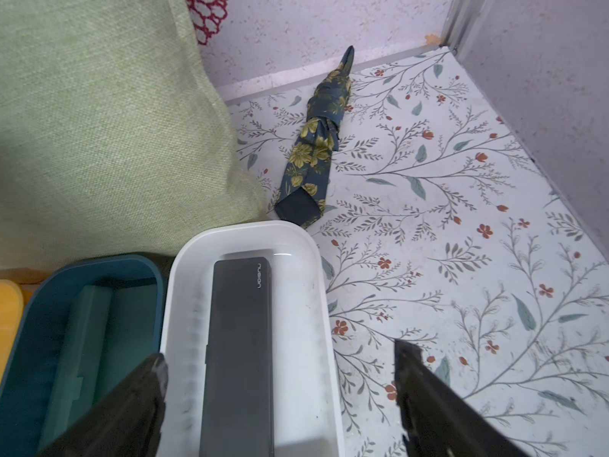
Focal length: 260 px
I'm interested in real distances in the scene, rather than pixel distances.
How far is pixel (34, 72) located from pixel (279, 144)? From pixel (34, 72) to pixel (279, 144) it is 29.7 centimeters.
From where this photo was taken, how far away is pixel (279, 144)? The picture puts pixel (279, 144) at a depth of 40.9 centimeters.
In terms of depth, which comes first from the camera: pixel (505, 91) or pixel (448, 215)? When pixel (505, 91) and pixel (448, 215) are compared by distance to the camera, the closer is pixel (448, 215).
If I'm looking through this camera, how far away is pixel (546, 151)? By my estimate, pixel (546, 151) is 40.7 centimeters from the camera.
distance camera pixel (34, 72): The depth of pixel (34, 72) is 14.4 centimeters.
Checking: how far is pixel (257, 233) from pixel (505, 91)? A string stretched from pixel (257, 233) to pixel (505, 91) would measure 46.2 centimeters.
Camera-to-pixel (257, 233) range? The distance from the camera to pixel (257, 233) is 29.2 centimeters.
